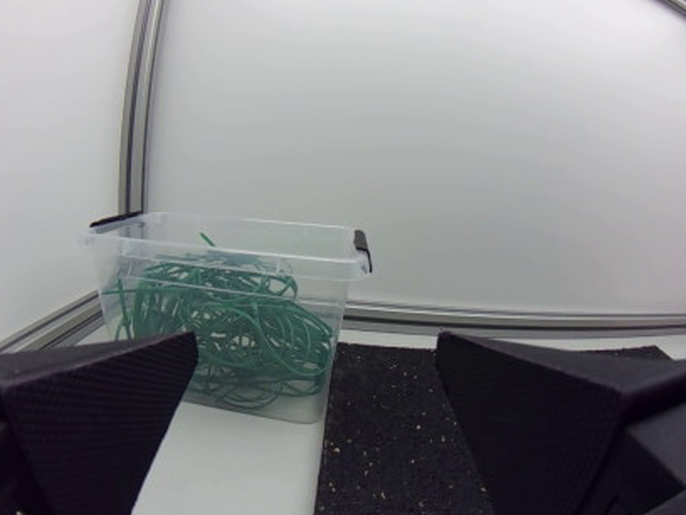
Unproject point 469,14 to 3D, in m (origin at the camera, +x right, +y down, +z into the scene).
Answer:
(0.228, -0.414, 0.537)

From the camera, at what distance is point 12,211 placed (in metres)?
0.32

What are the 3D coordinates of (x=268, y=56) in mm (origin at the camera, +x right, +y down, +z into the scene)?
(-121, -335, 564)

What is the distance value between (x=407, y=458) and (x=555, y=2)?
77.0 centimetres

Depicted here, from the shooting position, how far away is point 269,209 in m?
0.62

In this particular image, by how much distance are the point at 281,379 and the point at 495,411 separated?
29.3cm

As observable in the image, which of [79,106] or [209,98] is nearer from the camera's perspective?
[79,106]

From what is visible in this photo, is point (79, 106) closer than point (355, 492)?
No

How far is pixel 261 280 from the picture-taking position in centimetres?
30.7

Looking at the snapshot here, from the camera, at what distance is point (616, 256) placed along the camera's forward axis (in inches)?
24.65

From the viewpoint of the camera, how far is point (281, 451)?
1.017 feet

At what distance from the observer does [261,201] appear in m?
0.62

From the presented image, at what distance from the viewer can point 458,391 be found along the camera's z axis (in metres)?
0.09

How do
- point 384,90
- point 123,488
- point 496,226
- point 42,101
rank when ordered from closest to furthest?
point 123,488 < point 42,101 < point 384,90 < point 496,226

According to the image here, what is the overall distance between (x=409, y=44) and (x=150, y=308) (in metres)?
0.55

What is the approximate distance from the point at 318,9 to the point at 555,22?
44.1 centimetres

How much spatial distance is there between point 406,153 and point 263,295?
386mm

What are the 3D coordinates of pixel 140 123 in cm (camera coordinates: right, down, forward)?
(-33.9, -22.4, 54.8)

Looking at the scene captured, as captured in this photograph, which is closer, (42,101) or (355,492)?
(355,492)

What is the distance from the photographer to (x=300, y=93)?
1.899 ft

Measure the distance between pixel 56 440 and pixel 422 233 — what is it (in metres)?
0.61

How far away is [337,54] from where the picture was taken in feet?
1.84

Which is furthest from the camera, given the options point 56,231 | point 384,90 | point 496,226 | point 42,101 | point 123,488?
point 496,226
